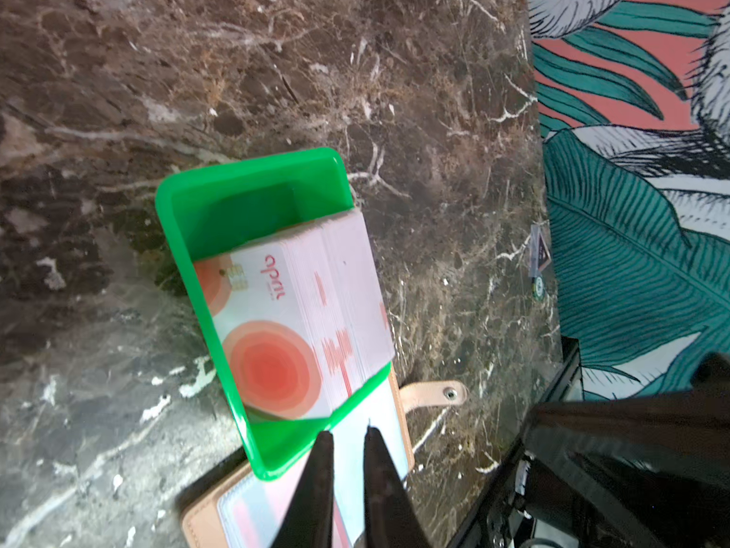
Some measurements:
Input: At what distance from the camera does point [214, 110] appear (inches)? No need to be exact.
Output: 6 inches.
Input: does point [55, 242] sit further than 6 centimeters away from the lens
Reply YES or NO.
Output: YES.
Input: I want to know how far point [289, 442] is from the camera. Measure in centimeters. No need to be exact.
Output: 15 centimeters.
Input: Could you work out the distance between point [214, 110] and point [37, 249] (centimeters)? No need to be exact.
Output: 10 centimeters.
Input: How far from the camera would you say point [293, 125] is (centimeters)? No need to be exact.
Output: 20 centimeters.
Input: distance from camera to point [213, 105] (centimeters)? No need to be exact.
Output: 16 centimeters.
